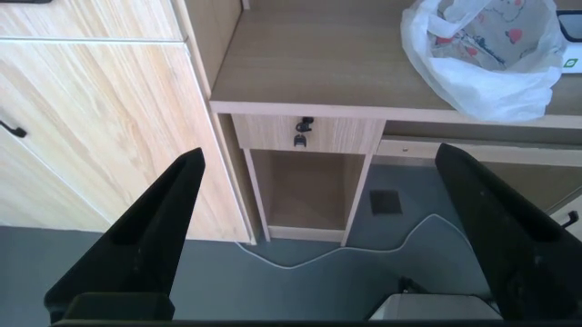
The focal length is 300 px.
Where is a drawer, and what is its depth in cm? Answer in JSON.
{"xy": [340, 135], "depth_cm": 60.3}
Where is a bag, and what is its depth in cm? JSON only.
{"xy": [484, 45], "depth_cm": 61.2}
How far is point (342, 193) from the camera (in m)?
1.089
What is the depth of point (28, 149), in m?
0.671
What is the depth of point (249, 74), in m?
0.577
